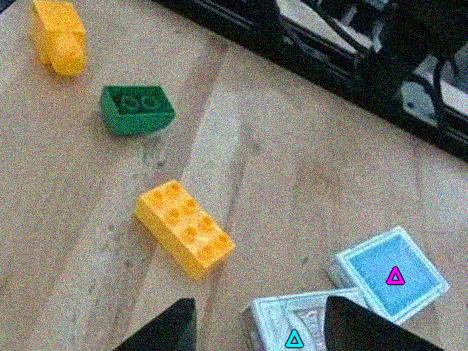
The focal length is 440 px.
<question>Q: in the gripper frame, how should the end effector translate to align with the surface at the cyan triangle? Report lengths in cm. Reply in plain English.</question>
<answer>3.5 centimetres to the right and 9.6 centimetres down should do it.</answer>
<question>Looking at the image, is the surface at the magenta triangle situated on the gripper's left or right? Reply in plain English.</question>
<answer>Right, no doubt.</answer>
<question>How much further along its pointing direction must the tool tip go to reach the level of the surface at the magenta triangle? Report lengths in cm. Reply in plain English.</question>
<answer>About 20.9 centimetres along the axis.</answer>
